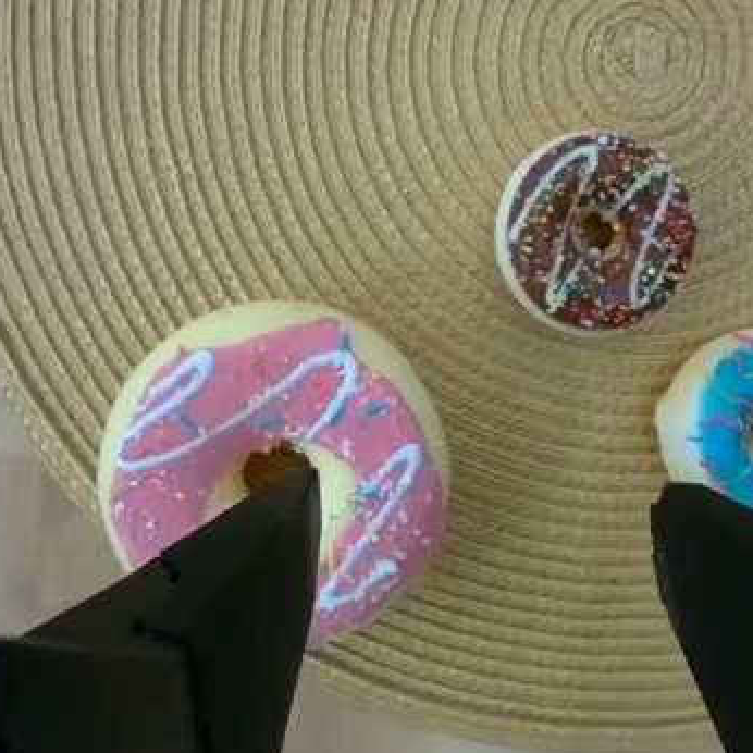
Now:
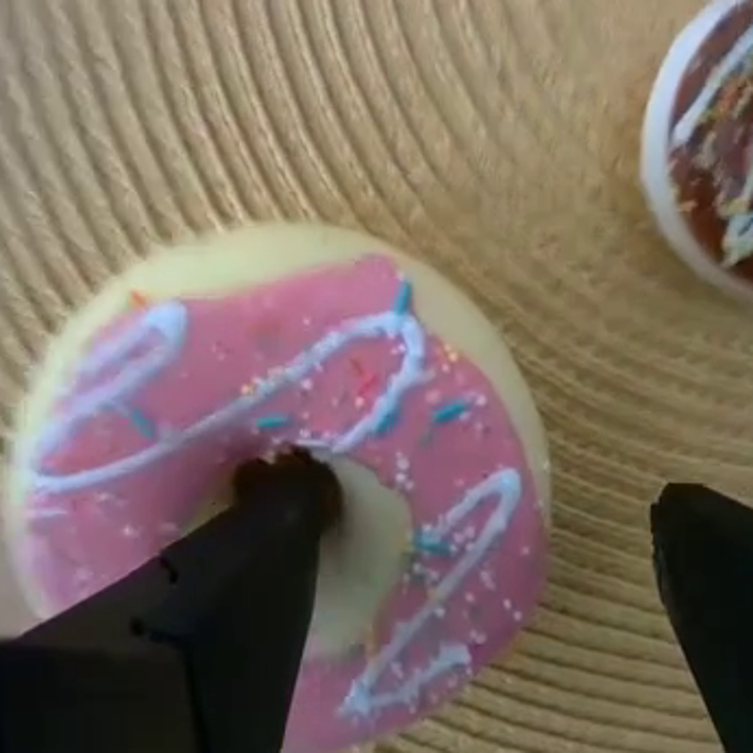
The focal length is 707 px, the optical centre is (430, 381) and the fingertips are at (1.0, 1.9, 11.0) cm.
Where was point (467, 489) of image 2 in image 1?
[386, 457]
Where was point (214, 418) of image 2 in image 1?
[231, 421]
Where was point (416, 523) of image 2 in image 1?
[357, 480]
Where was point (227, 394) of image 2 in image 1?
[239, 406]
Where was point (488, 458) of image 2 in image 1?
[399, 437]
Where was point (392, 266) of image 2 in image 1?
[337, 324]
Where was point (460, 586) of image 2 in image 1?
[386, 521]
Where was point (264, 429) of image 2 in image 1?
[262, 426]
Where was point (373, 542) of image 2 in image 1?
[330, 495]
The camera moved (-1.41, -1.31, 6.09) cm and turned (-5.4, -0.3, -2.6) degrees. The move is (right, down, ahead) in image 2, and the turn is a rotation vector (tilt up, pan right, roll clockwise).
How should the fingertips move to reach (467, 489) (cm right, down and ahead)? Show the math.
In image 1: (386, 457)
Lens distortion: small
With the camera's turn undone = (386, 457) rotated by (5.4, 0.3, 2.6) degrees = (388, 388)
Parallax in y = 388 − 489 = -101 px
Pixels from centre = 388 − 381 = 7 px
Depth = (focal length × move down − pixels from centre × move ahead) / parallax = (707 × (-1.31) − 7 × 6.09) / (-101) = (-926.17 − 42.63) / (-101) = -968.8 / (-101) = 9.6 cm
Right of the camera = (x − centre x) × depth / focal length = (467 − 430) × 9.6 / 707 = 0.5 cm
Down from the camera = (y − centre y) × depth / focal length = (489 − 381) × 9.6 / 707 = 1.5 cm
Offset = (right, down, depth) − fingertips = (0.5, 1.5, 9.6) − (1.0, 1.9, 11.0) = (-0.5, -0.4, -1.4) cm
Between the fingers? yes
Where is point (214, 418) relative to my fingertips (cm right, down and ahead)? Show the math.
In image 1: (231, 421)
Lens distortion: small
With the camera's turn undone = (231, 421) rotated by (5.4, 0.3, 2.6) degrees = (235, 345)
Parallax in y = 345 − 418 = -73 px
Pixels from centre = 345 − 381 = -36 px
Depth = (focal length × move down − pixels from centre × move ahead) / parallax = (707 × (-1.31) − (-36) × 6.09) / (-73) = (-926.17 − (-219.24)) / (-73) = -706.93 / (-73) = 9.7 cm
Right of the camera = (x − centre x) × depth / focal length = (214 − 430) × 9.7 / 707 = -3.0 cm
Down from the camera = (y − centre y) × depth / focal length = (418 − 381) × 9.7 / 707 = 0.5 cm
Offset = (right, down, depth) − fingertips = (-3.0, 0.5, 9.7) − (1.0, 1.9, 11.0) = (-4.0, -1.4, -1.3) cm
Between the fingers? maybe
